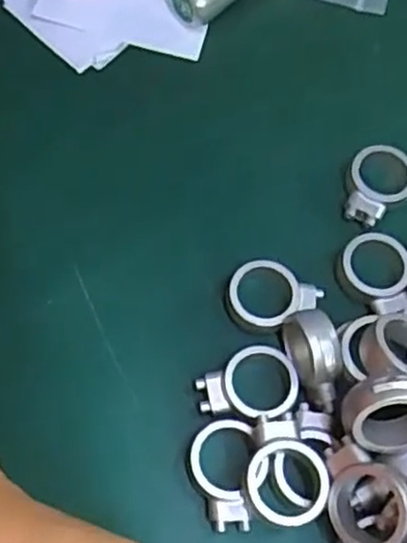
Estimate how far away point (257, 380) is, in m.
0.235
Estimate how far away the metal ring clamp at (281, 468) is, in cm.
22.3
